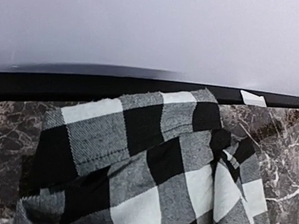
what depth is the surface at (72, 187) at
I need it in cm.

About 15.0 centimetres.

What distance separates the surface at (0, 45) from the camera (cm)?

About 16.6 centimetres.

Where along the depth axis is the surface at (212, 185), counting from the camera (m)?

About 0.232 metres.

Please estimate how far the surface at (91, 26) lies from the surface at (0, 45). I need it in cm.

About 6.6 centimetres.

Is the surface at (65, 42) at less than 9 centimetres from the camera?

No.

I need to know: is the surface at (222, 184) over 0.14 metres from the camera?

Yes.

